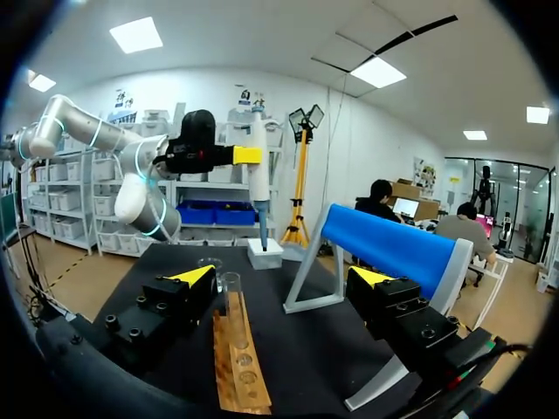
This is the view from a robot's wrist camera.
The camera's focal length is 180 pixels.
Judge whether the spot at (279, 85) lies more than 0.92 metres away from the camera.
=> yes
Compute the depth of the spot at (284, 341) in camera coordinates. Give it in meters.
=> 0.29 metres
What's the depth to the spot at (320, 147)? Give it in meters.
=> 2.63 metres
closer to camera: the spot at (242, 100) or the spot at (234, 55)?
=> the spot at (234, 55)
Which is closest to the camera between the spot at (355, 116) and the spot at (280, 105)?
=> the spot at (280, 105)
